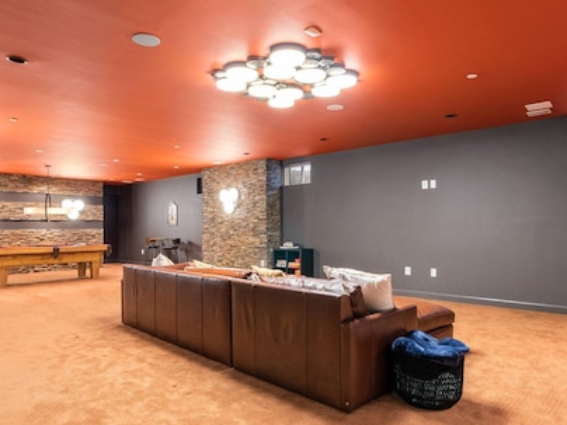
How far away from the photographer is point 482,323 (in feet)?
16.8

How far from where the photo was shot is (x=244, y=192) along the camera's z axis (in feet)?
30.5

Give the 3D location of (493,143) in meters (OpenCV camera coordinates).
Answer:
(3.12, -1.02, 6.23)

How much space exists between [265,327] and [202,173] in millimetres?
7678

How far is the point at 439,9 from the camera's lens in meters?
2.78

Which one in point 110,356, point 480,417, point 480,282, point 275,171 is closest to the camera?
point 480,417

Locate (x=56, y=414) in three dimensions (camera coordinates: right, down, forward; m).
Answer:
(-1.48, 1.32, 2.69)

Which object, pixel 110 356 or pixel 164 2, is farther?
pixel 110 356

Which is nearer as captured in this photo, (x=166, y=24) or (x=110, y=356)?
(x=166, y=24)

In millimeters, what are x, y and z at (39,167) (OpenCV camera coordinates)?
(-5865, -1074, 10117)

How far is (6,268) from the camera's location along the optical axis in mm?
8625

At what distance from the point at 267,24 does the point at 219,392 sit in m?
2.67

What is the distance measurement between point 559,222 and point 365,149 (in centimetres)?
329

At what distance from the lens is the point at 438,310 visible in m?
3.79

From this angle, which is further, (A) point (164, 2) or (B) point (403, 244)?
(B) point (403, 244)

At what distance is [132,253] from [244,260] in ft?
20.0

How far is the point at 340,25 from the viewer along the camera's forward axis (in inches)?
118

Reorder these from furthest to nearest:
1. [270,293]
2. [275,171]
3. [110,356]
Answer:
1. [275,171]
2. [110,356]
3. [270,293]

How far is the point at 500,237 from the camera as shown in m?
6.12

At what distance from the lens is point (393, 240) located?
7.29 m

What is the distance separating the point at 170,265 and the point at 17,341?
175 centimetres

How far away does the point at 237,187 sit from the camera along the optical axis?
31.1 ft

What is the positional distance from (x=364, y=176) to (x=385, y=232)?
112cm
